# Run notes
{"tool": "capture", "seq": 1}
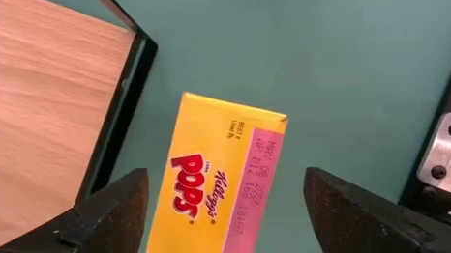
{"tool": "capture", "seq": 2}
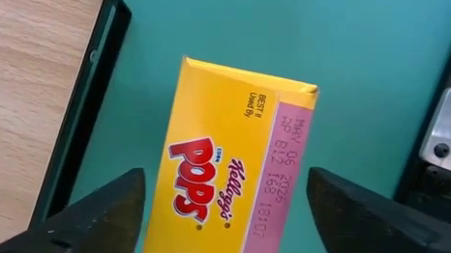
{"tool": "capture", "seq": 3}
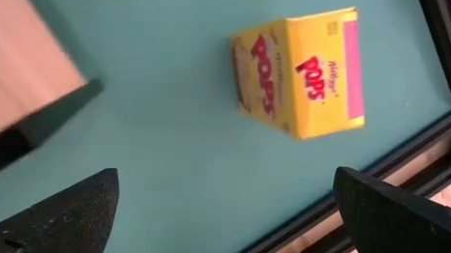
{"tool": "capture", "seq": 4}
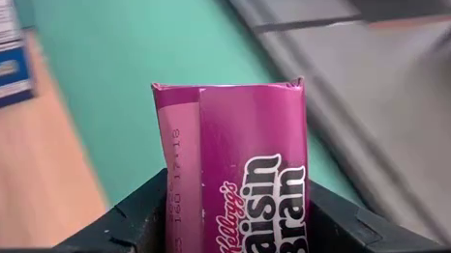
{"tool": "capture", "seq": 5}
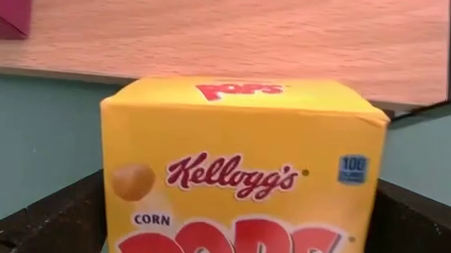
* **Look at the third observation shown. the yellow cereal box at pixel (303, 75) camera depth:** 0.177 metres.
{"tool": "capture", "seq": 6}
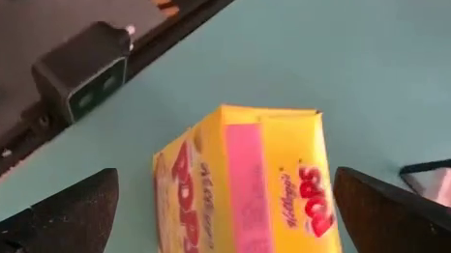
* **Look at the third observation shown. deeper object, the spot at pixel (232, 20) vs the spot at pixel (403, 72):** The spot at pixel (403, 72).
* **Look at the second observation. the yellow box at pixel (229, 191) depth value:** 0.094 metres.
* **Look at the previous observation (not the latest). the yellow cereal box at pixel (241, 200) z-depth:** 0.084 metres.
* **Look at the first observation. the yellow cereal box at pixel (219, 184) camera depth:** 0.121 metres.
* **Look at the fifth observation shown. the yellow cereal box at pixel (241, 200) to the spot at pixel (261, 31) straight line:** 0.069 metres.
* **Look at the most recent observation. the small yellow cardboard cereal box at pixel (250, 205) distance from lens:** 0.091 metres.
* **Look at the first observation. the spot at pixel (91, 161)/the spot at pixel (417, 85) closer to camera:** The spot at pixel (91, 161).
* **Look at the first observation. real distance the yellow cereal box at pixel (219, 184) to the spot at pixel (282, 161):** 0.132 metres.
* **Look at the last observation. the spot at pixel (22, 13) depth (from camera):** 0.827 metres.
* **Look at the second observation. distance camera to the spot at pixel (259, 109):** 0.093 metres.
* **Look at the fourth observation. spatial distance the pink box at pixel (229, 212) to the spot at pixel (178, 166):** 0.017 metres.
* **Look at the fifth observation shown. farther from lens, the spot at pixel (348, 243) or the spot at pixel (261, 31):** The spot at pixel (261, 31).
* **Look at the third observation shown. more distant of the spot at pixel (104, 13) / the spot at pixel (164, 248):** The spot at pixel (164, 248).
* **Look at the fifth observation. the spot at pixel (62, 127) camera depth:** 0.165 metres.
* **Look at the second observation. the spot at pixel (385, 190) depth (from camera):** 0.229 metres.
